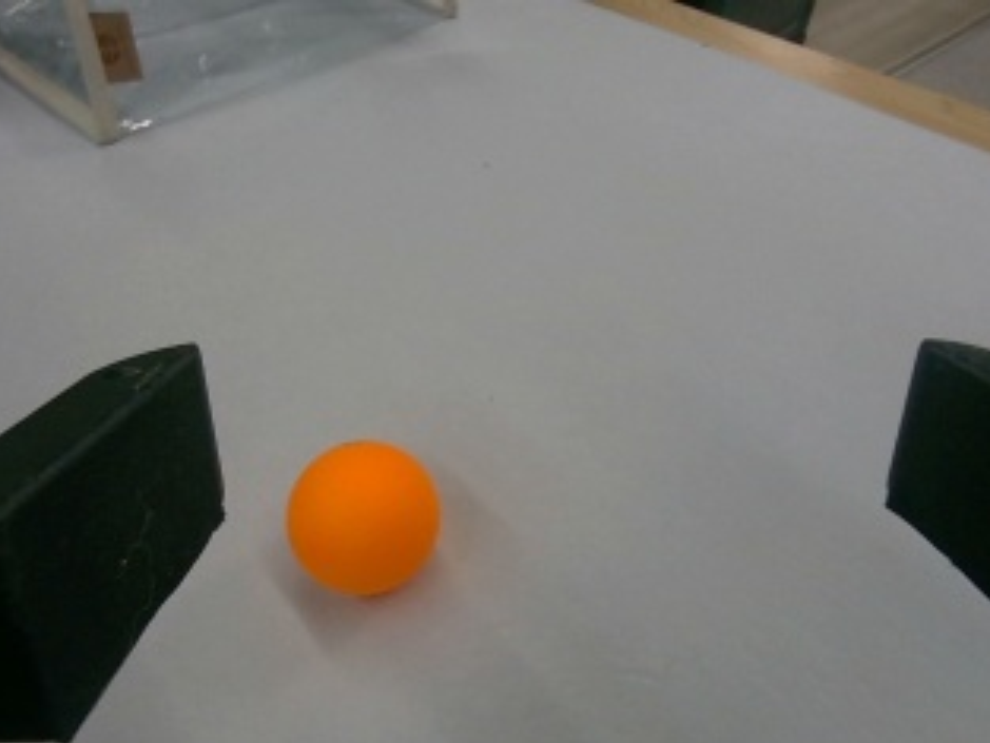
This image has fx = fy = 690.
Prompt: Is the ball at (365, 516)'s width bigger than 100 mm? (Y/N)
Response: N

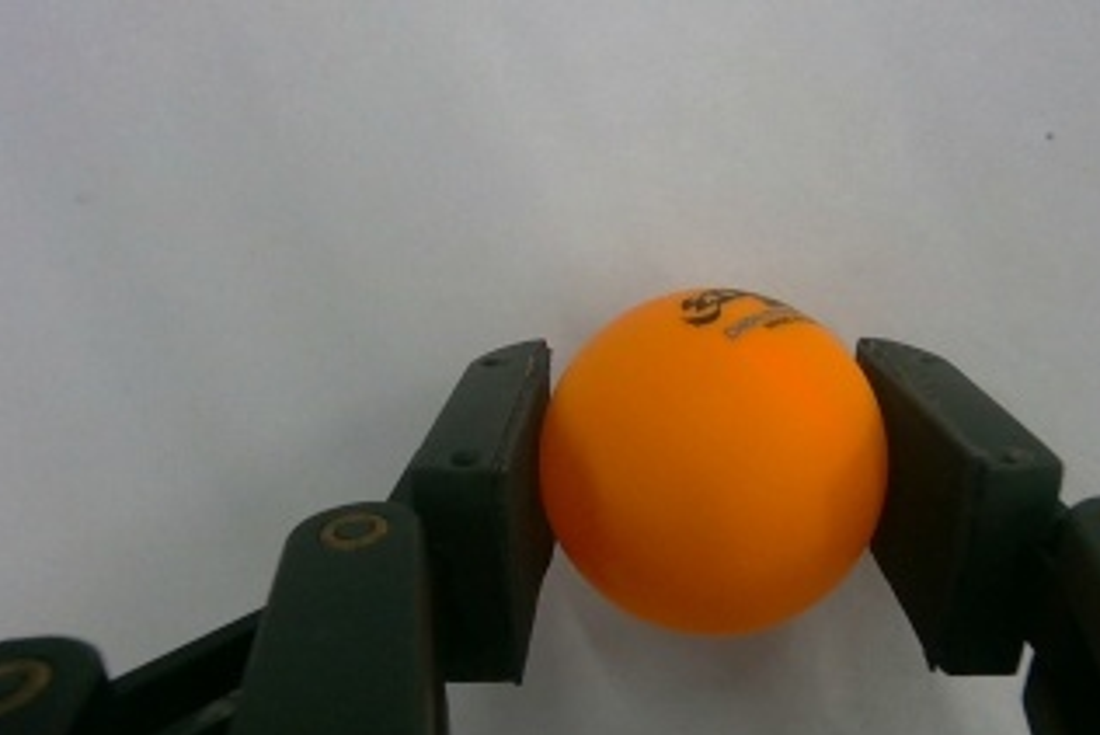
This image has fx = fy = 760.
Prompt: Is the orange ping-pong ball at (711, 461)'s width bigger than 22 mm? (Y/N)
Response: Y

